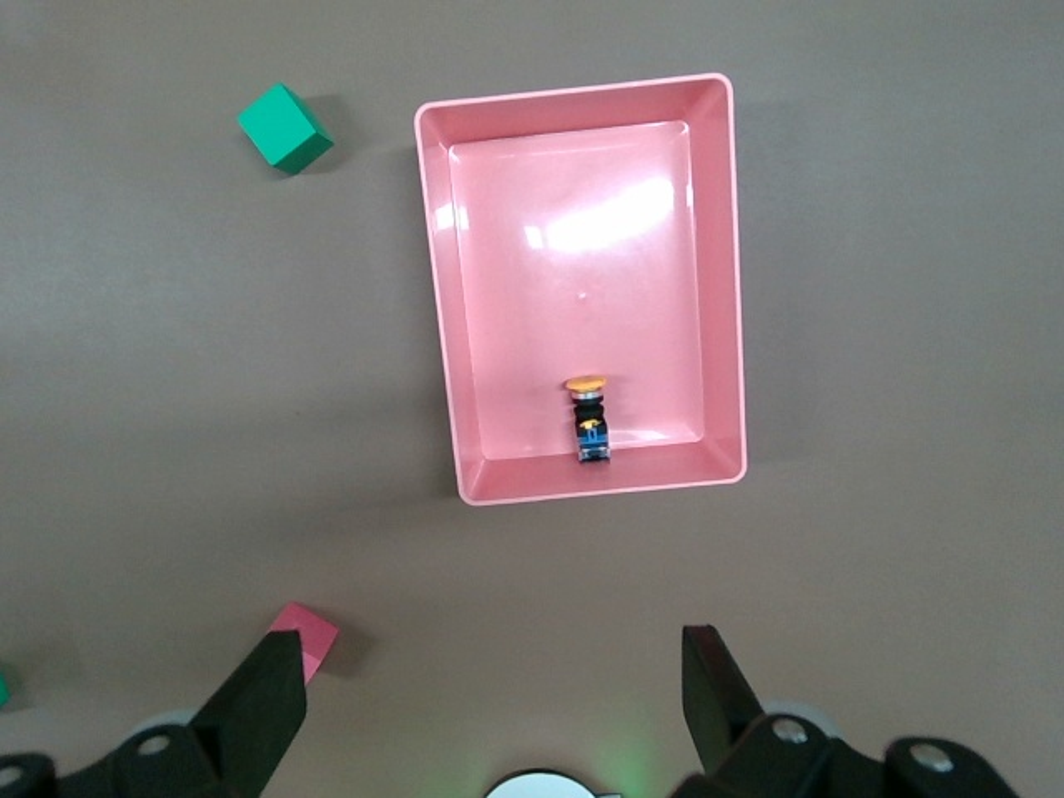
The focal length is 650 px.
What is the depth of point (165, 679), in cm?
69.1
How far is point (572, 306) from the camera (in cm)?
60.8
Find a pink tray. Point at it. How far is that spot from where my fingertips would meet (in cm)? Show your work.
Where the fingertips would meet: pixel (493, 635), depth: about 16.4 cm
Pink tray: pixel (719, 283), depth: about 54.3 cm
Ahead = object depth - fingertip depth = 54.3 - 16.4 = 37.9 cm
Right of the fingertips: about 16.6 cm
Down from the fingertips: about -16.0 cm
Distance = sqrt(ahead^2 + right^2 + down^2) = sqrt(37.9^2 + 16.6^2 + (-16.0)^2) = 44.4 cm
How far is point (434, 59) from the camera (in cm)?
56.8
